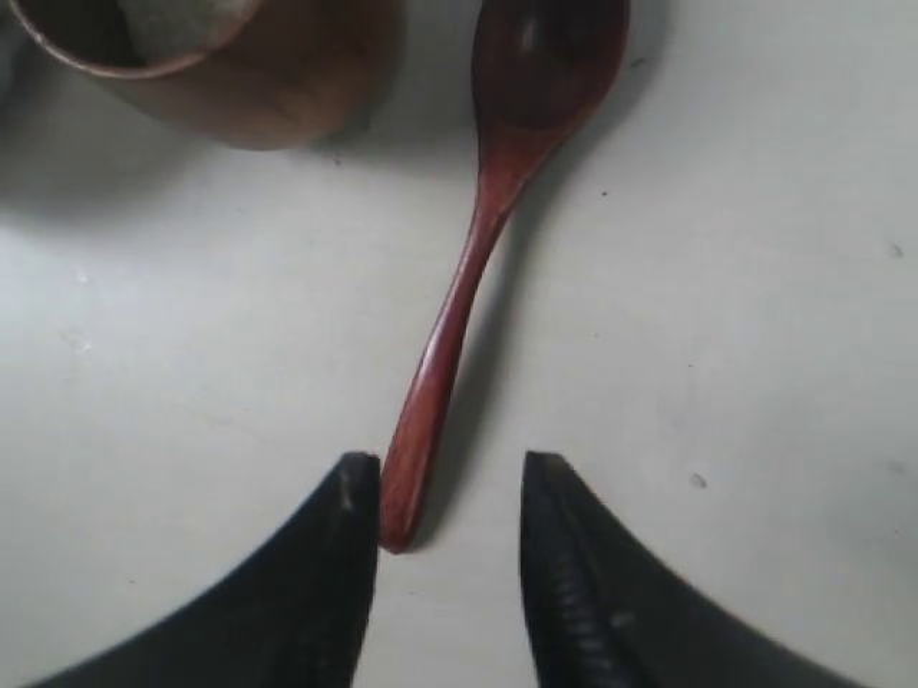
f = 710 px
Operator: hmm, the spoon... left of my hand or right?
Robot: right
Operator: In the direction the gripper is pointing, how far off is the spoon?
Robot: 99mm
